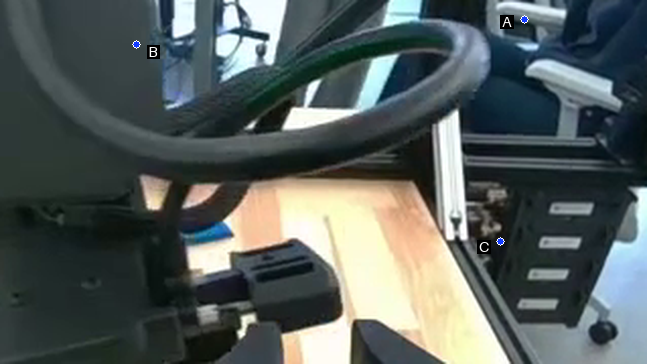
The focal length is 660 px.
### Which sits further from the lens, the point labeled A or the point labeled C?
The more distant is the point labeled A.

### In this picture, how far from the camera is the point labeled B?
Maybe 13.9 centimeters.

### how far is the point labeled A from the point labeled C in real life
Around 158.5 centimeters.

